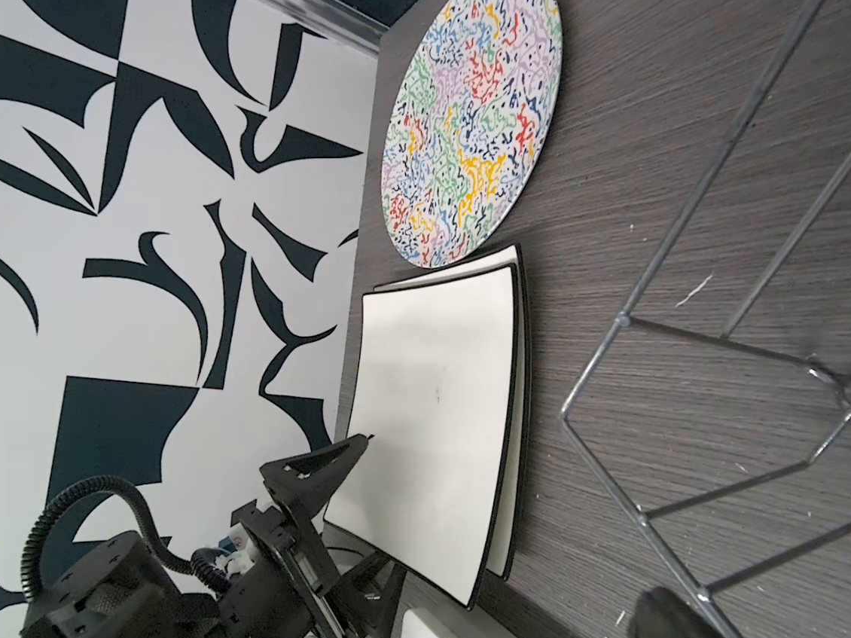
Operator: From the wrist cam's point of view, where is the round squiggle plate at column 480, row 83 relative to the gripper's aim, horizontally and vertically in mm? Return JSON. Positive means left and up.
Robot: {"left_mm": -72, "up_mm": 64}
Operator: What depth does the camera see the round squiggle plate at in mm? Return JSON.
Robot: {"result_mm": 451}
